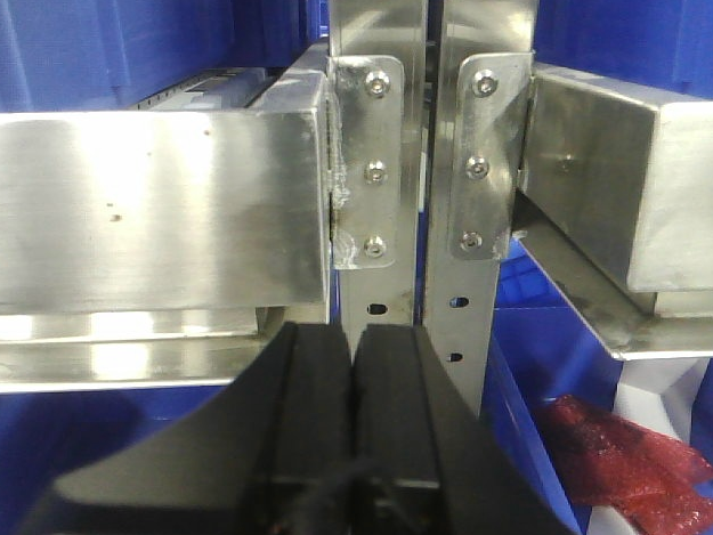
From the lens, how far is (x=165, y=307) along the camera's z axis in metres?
0.20

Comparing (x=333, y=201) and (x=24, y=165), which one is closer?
(x=24, y=165)

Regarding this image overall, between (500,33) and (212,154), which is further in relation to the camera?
(500,33)

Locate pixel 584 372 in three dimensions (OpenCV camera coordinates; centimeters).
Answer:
(35.3, 16.2, 89.6)

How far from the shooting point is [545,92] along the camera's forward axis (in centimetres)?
28.5

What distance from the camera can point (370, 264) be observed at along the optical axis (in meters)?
0.33

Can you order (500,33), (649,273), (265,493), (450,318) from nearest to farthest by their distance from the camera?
(265,493) < (649,273) < (500,33) < (450,318)

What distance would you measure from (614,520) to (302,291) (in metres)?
0.70

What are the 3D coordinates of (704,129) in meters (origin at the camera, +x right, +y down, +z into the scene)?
(0.118, -0.047, 0.193)

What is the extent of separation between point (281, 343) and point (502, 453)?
0.149 ft

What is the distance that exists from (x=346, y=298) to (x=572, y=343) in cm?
60.8

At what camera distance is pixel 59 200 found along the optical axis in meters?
0.18

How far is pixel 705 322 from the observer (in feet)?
0.80

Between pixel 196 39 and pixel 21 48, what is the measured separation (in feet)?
0.95

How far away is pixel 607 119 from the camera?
9.02 inches

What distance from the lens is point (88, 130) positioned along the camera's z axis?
0.17 meters

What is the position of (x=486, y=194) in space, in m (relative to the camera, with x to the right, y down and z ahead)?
(0.075, -0.043, 0.327)

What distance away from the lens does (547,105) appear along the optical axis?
28.5cm

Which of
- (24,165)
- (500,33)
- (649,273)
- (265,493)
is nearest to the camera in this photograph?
(265,493)

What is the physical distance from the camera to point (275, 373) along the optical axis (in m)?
0.09

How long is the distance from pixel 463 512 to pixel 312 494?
0.061 ft

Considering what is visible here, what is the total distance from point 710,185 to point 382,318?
0.739 ft

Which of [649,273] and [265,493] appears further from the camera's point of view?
[649,273]
